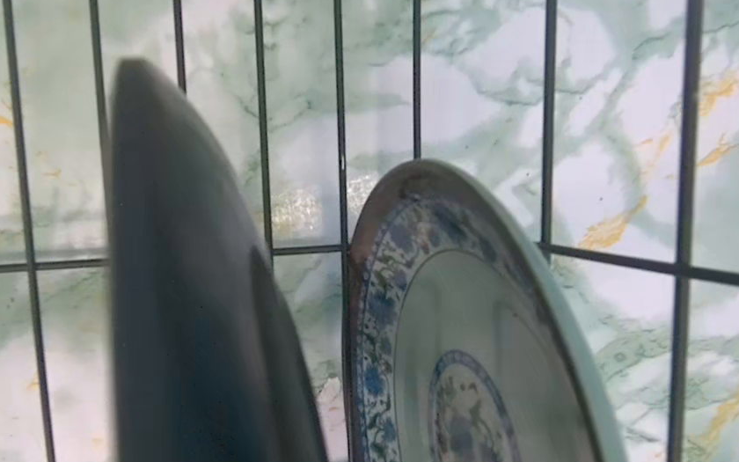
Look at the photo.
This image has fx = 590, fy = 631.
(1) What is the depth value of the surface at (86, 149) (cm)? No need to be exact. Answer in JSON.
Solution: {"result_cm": 20}
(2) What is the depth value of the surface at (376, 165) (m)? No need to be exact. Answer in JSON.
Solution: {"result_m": 0.23}
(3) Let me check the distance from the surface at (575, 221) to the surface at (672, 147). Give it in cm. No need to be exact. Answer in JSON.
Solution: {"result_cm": 5}
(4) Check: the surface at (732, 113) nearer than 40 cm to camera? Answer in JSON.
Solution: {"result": true}
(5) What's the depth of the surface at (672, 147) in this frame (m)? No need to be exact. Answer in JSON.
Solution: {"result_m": 0.27}
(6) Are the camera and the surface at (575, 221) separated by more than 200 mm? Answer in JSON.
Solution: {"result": true}
